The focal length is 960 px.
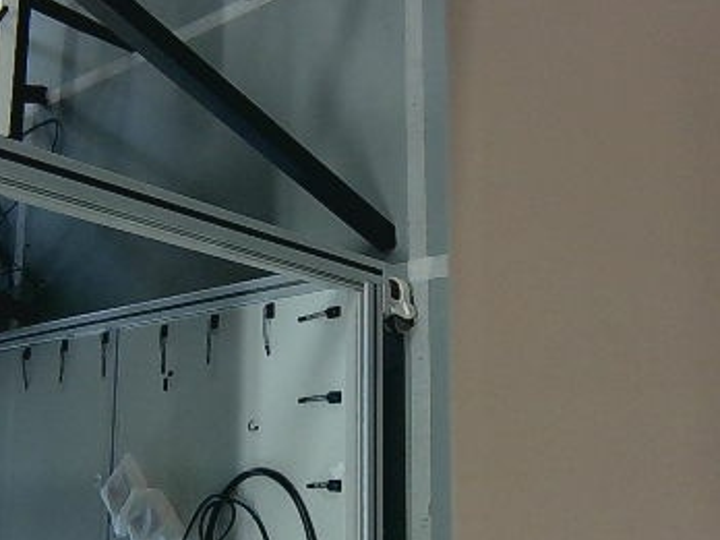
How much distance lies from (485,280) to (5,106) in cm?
56.7

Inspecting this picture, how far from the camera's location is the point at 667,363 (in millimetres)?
420

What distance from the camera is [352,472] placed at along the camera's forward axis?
48.43 inches

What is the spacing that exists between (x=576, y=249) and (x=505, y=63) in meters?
0.109

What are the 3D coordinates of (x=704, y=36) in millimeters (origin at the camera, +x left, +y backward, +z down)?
(-155, -440, -105)

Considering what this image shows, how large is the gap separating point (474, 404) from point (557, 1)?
20.6cm

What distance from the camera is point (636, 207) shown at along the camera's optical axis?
0.444 meters

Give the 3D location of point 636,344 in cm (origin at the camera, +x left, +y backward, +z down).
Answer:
(-12.4, -43.0, 3.3)

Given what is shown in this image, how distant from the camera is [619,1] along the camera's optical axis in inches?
18.49

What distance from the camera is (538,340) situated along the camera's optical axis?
459 millimetres

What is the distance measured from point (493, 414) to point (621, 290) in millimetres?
86

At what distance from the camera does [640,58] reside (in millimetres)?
457

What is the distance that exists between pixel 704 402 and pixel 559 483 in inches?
2.98

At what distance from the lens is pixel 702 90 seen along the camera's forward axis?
1.429ft

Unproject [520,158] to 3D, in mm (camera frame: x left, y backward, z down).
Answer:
(-80, -486, -56)

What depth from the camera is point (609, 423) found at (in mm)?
430

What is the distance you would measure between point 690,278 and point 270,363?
102.0 centimetres

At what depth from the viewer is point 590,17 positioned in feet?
1.569
